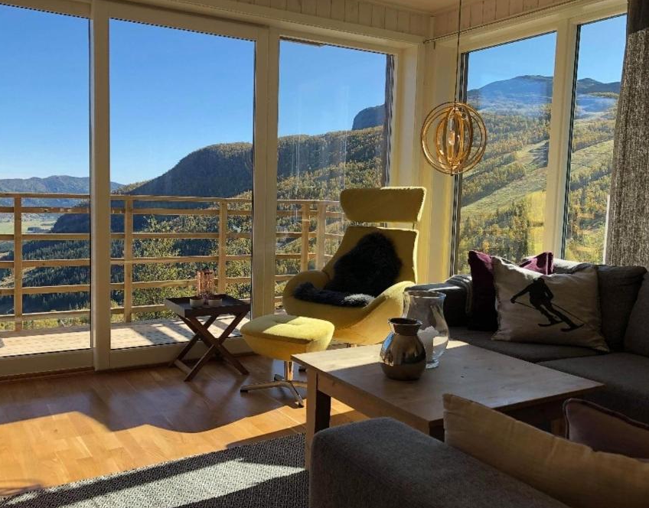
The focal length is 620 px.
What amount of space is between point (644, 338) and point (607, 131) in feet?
4.91

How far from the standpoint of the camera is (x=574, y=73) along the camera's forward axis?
4.08 m

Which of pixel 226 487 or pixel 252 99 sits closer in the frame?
pixel 226 487

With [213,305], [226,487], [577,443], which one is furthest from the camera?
[213,305]

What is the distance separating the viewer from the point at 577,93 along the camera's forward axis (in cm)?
407

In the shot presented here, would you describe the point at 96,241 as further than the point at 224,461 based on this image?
Yes

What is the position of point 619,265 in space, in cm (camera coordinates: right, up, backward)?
(162, -7, -343)

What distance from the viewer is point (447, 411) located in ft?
4.00

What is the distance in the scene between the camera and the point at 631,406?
2421 millimetres

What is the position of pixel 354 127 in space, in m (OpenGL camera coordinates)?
(0.24, 1.01, -4.96)

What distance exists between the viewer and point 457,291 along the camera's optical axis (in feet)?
11.6

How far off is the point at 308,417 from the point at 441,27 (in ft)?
11.8

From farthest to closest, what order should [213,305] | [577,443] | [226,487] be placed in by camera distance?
[213,305] > [226,487] > [577,443]

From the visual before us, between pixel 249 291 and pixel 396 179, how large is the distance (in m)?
1.59

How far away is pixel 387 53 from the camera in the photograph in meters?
5.11

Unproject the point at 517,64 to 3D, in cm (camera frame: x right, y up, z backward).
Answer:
(141, 138, -457)

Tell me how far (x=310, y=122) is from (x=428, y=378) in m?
2.86

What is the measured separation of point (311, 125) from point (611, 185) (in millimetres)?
2171

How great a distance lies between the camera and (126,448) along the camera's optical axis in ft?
9.21

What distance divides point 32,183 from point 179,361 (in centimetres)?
146

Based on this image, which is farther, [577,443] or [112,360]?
[112,360]

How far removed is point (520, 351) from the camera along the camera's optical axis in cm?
298

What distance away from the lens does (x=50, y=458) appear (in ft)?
8.86
